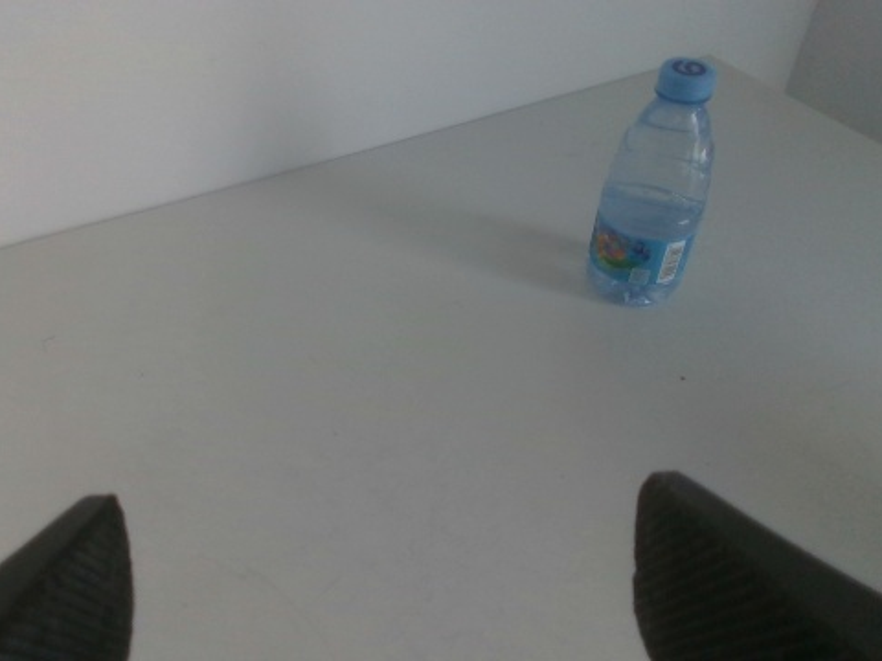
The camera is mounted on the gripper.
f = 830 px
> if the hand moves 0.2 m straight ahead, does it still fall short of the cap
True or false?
True
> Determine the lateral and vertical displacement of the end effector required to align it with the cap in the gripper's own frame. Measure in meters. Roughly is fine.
0.18 m right; 0.03 m up
